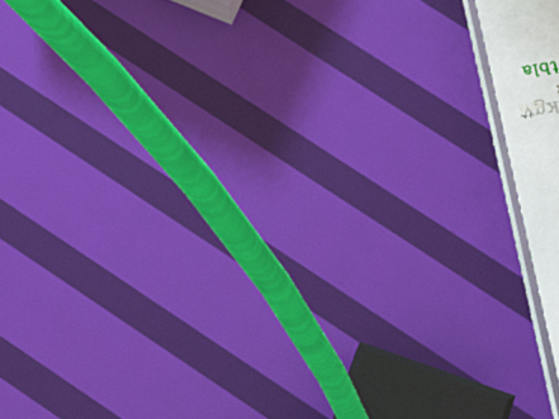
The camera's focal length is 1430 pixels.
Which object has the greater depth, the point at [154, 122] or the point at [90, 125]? the point at [90, 125]
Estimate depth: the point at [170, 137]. 293 millimetres
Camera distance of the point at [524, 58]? 465 millimetres
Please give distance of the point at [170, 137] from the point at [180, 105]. 192 millimetres
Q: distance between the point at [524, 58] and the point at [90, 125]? 146 millimetres
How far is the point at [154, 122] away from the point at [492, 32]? 205 millimetres
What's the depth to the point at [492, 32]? 467 millimetres
